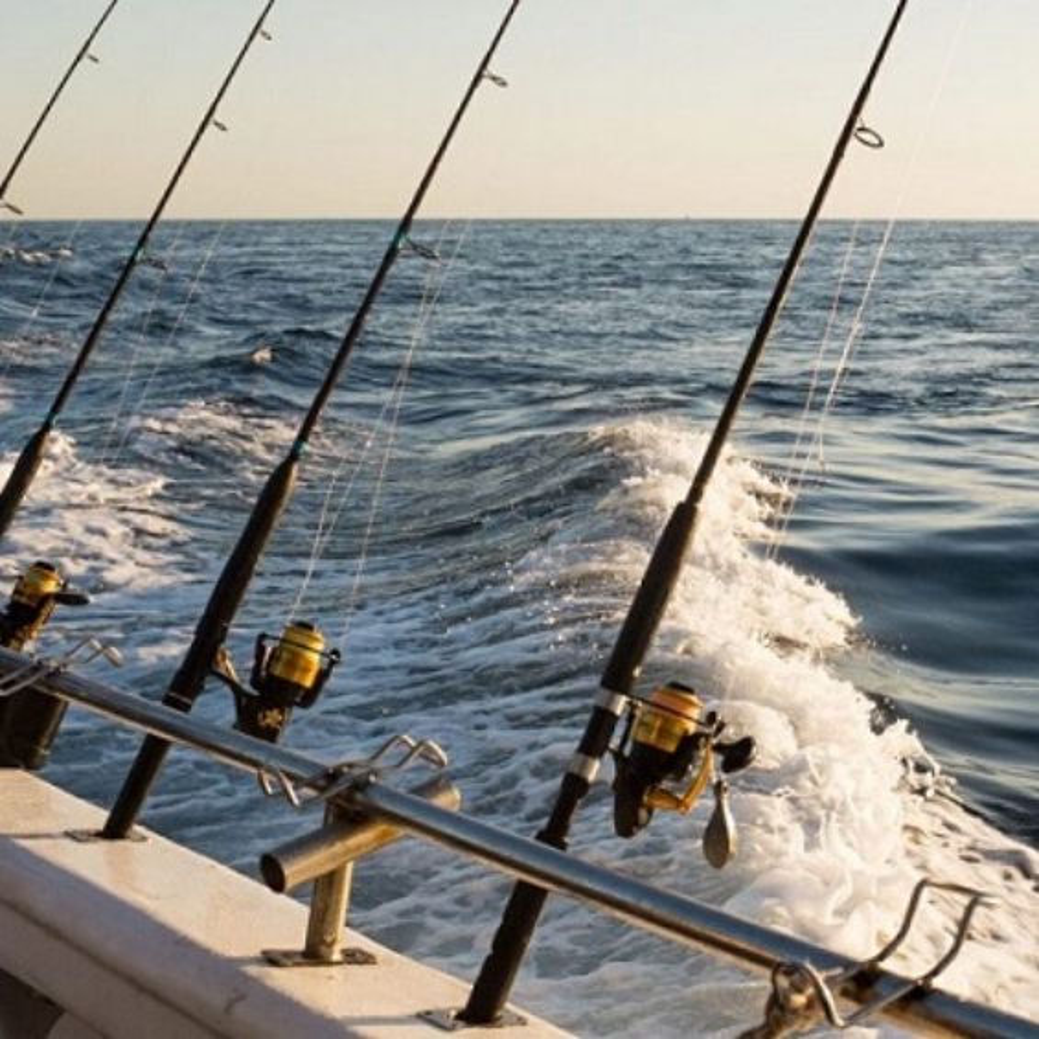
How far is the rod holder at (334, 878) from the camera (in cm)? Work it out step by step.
Edges: (433, 778), (330, 966)
True span ≈ 24.0 cm
Span in the image = √((433 − 330)² + (966 − 778)²) = 214 px
Focal length ≈ 1830 px
Depth = focal length × true span ÷ span in the image = 1830 × 24.0 ÷ 214 = 205.2 cm
